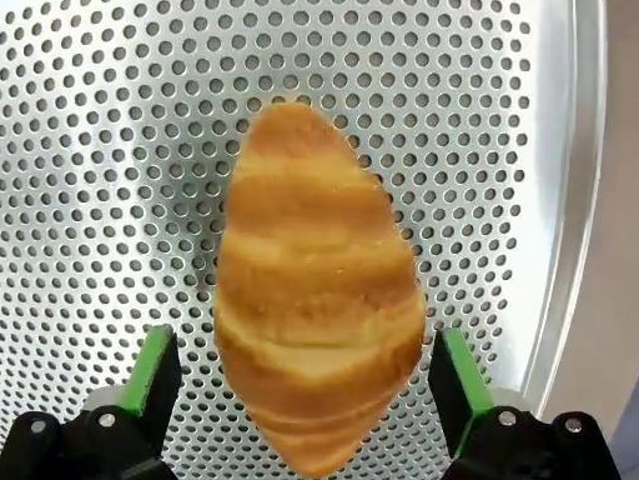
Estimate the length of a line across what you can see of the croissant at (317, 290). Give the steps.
True size: about 6.1 cm
Edge pixels: (216, 290), (419, 290)
Size in pixels = 419 - 216 = 203 px
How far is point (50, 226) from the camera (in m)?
0.153
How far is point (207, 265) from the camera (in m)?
0.162
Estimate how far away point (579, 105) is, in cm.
14.7
